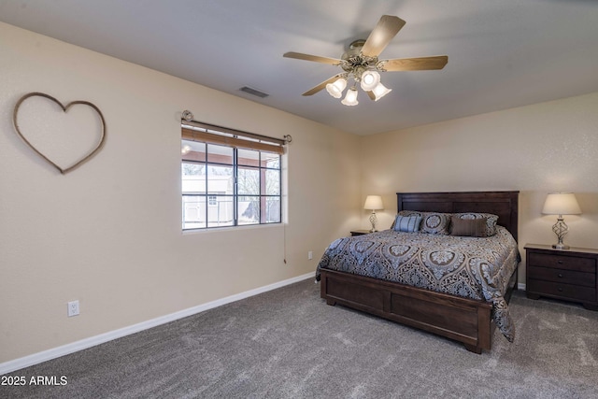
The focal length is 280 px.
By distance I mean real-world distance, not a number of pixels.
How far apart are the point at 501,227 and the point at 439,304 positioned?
85.5 inches

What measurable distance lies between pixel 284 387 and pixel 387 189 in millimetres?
3959

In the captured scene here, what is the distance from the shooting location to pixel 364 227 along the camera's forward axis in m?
5.44

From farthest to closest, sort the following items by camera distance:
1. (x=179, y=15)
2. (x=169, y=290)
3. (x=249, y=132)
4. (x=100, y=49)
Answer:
(x=249, y=132) > (x=169, y=290) > (x=100, y=49) > (x=179, y=15)

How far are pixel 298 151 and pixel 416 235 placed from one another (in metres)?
2.00

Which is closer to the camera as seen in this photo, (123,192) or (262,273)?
(123,192)

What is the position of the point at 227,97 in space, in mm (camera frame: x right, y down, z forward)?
(-850, -1211, 3312)

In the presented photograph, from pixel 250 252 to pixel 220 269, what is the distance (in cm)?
45

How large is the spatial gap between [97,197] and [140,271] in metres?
0.78

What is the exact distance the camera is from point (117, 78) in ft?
8.25

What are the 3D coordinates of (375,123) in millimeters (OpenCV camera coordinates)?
(1240, -1233, 4539)

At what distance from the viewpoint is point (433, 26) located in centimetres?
201

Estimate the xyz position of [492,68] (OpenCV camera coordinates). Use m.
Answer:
(1.83, -1.23, 2.63)

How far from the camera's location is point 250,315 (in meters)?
2.95

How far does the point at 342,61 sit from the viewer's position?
2082 millimetres

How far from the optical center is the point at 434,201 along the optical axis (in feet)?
14.6

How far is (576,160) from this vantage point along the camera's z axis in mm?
3428

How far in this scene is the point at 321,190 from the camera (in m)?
4.57

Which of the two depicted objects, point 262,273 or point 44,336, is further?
point 262,273

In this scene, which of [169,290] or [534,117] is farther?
[534,117]

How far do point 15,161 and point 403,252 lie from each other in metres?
3.28

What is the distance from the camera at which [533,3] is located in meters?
1.78

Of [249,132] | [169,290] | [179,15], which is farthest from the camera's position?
[249,132]
